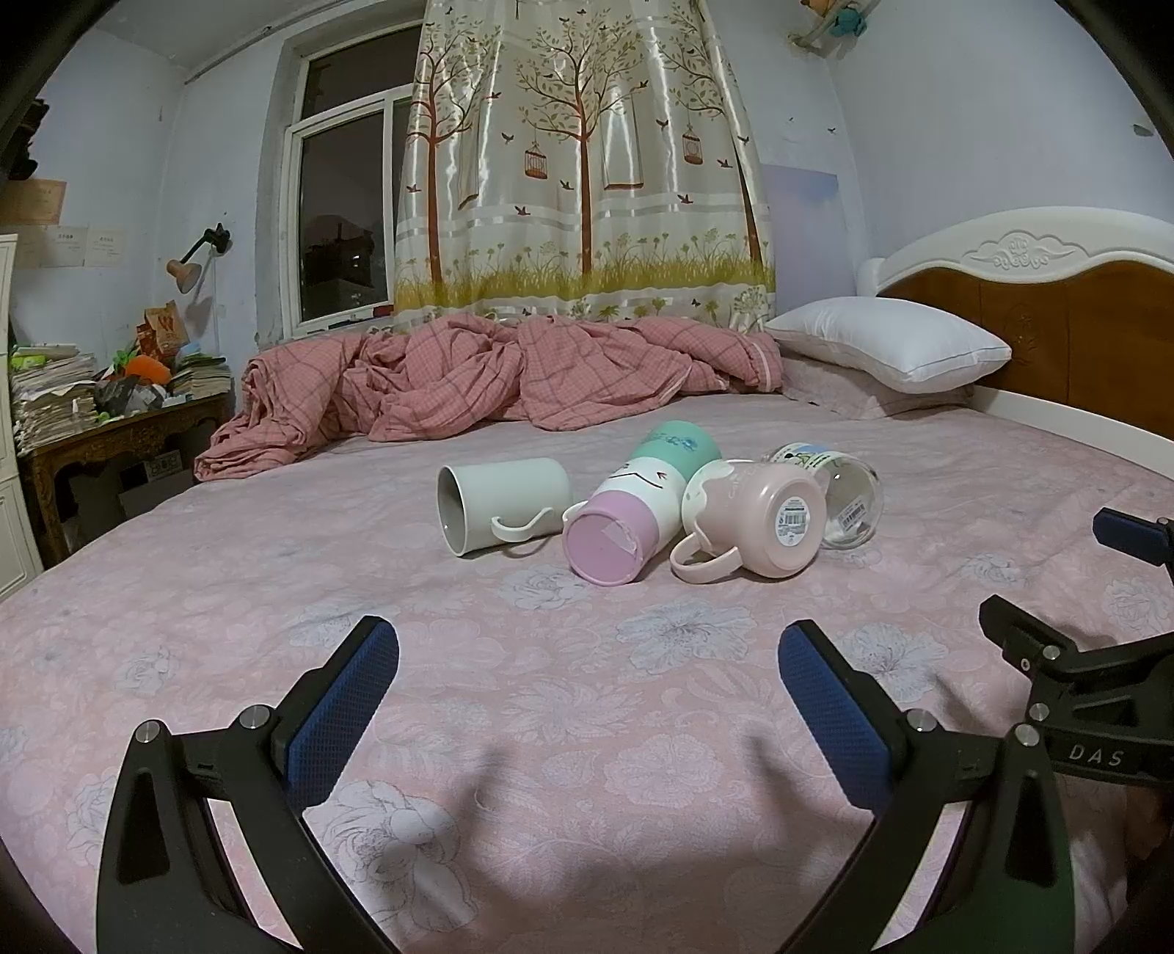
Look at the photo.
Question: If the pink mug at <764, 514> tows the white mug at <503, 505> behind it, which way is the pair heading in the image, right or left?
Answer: right

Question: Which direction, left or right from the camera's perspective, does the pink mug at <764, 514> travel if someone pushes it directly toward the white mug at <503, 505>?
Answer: left

